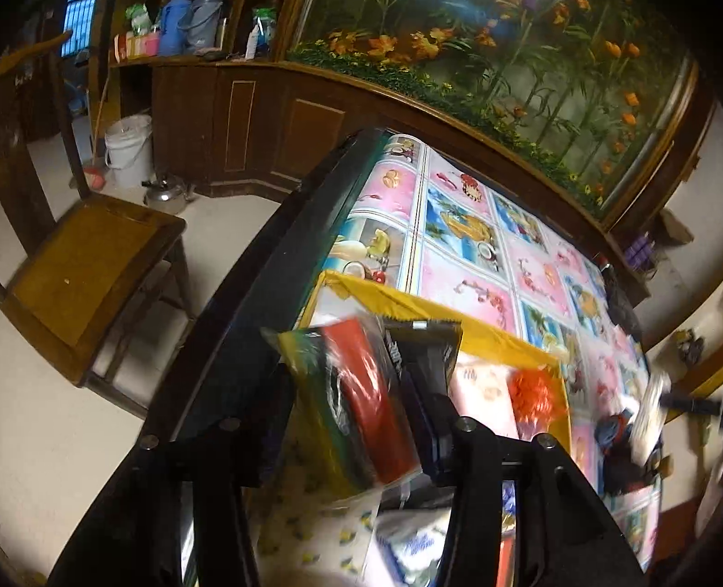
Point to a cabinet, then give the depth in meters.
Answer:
[251,120], 1.067 meters

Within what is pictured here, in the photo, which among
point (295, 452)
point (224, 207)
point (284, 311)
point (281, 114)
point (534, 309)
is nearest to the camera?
point (295, 452)

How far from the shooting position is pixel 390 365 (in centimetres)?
12.0

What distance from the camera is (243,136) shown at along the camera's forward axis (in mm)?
1095

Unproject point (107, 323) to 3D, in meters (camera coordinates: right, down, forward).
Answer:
(-0.449, 0.051, 0.348)

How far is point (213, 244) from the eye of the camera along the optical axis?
109.9 cm

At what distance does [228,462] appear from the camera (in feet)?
0.18

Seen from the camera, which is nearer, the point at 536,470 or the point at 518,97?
the point at 536,470

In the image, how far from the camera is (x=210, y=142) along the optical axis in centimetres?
102.4

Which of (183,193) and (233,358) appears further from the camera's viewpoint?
(183,193)

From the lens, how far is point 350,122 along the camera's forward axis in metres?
1.04

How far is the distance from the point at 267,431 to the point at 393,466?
0.176ft

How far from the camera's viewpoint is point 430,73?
2.866ft

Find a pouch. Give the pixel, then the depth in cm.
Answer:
(425, 350), 16.6 cm

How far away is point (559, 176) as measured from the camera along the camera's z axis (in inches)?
40.65

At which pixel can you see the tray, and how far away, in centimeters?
(435,313), 19.3 centimeters

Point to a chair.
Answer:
(86, 268)

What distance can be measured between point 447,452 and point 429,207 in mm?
327

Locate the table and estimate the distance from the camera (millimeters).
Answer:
[471, 254], 330 millimeters

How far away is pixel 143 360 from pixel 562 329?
1.06 m

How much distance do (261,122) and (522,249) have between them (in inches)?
47.86

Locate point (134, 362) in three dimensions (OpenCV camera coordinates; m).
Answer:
(-0.730, 0.221, 0.673)
